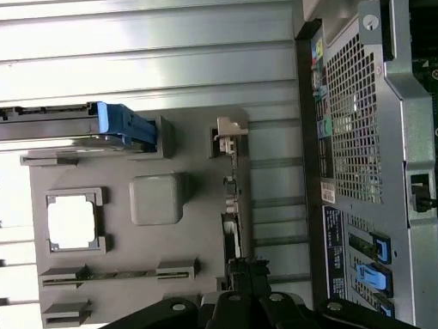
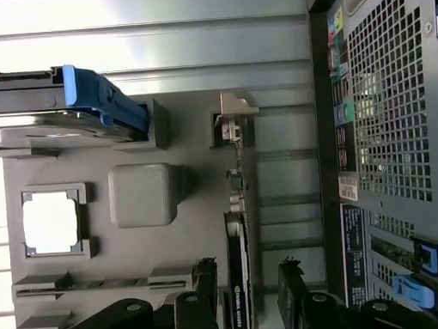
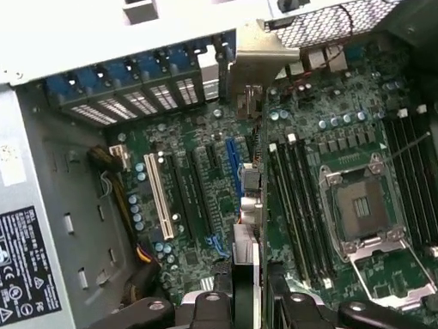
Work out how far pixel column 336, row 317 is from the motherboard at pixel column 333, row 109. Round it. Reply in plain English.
About 28 centimetres.

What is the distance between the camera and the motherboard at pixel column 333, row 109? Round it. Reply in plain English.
Somewhere near 35 centimetres.

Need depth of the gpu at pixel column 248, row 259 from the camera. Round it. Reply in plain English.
14 centimetres.

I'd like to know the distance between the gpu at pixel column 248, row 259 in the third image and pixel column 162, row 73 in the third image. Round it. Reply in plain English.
~15 centimetres

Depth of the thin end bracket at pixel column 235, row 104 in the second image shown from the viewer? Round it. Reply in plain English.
Estimated at 17 centimetres.

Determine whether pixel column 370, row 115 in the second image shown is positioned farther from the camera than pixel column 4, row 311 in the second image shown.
No

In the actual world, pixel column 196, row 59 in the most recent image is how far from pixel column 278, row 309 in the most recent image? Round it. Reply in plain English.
About 18 centimetres, straight-line.

